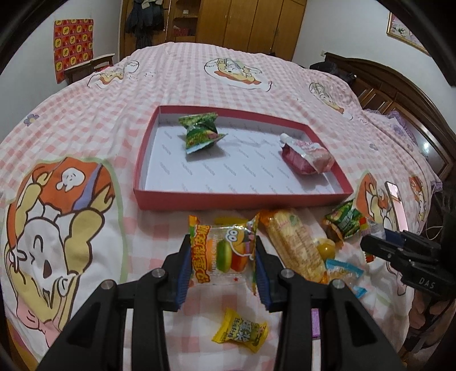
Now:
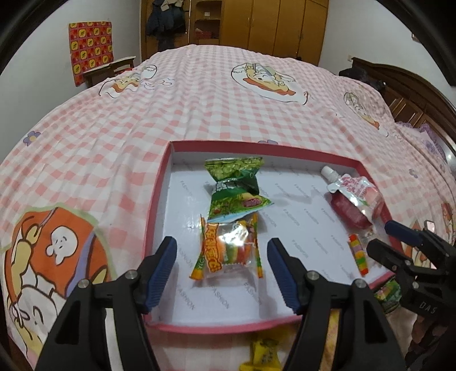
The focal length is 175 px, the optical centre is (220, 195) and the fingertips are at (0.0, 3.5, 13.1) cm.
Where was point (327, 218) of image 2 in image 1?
[273, 157]
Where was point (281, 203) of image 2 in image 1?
[235, 144]
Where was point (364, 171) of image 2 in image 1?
[313, 135]
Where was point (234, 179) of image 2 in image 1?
[199, 122]
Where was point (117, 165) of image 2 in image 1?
[117, 126]
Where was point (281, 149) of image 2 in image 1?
[235, 113]
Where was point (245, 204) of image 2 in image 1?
[209, 137]
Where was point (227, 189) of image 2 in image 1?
[196, 128]
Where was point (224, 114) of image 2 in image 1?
[196, 97]
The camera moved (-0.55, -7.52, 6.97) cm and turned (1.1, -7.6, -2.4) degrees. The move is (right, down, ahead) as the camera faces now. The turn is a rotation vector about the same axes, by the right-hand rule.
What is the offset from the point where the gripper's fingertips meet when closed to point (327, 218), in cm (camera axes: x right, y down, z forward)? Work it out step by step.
In image 1: (273, 157)
Lens distortion: too large to triangulate
Estimated depth ≈ 17.2 cm
Right of the camera ≈ 12.2 cm
Down from the camera ≈ 2.7 cm
Offset = (right, down, depth) − fingertips = (12.2, 2.7, 17.2) − (0.0, 3.5, 13.1) = (12.2, -0.8, 4.1) cm
Would the fingertips close on that exact spot? no
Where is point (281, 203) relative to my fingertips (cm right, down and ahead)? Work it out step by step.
In image 1: (235, 144)
Lens distortion: small
Without the rotation = (235, 144) rotated by (-1.1, 7.6, 2.4) degrees = (261, 148)
Parallax in y = 148 − 203 = -55 px
Pixels from centre = 148 − 195 = -47 px
Depth = (focal length × move down − pixels from centre × move ahead) ÷ parallax = (175 × (-7.52) − (-47) × 6.97) ÷ (-55) = (-1316 − (-327.59)) ÷ (-55) = -988.41 ÷ (-55) = 18.0 cm
Right of the camera ≈ 6.6 cm
Down from the camera ≈ 0.9 cm
Offset = (right, down, depth) − fingertips = (6.6, 0.9, 18.0) − (0.0, 3.5, 13.1) = (6.6, -2.6, 4.9) cm
Would the fingertips close on that exact spot? no
